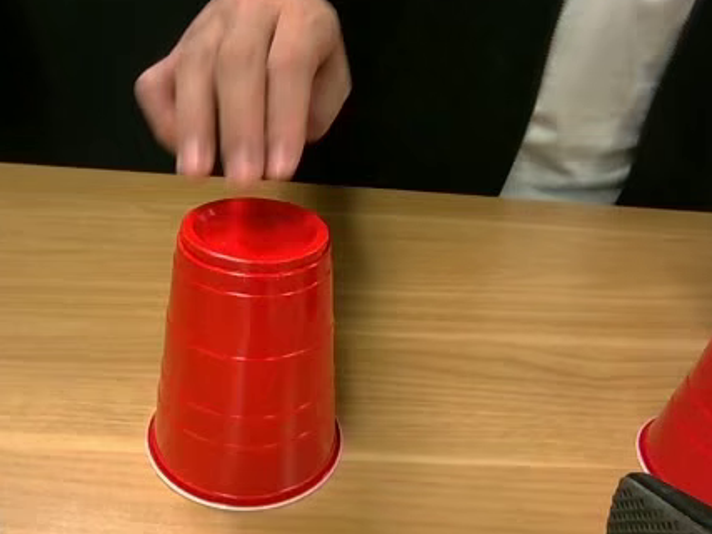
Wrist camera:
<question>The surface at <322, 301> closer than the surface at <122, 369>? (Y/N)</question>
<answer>Y.</answer>
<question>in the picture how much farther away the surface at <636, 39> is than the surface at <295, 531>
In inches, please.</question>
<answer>Approx. 13.9 in.</answer>
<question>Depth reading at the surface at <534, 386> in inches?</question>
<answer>Approx. 15.1 in.</answer>
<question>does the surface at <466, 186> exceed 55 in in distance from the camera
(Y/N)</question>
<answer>N.</answer>
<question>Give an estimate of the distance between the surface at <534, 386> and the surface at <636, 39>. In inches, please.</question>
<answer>Approx. 15.6 in.</answer>
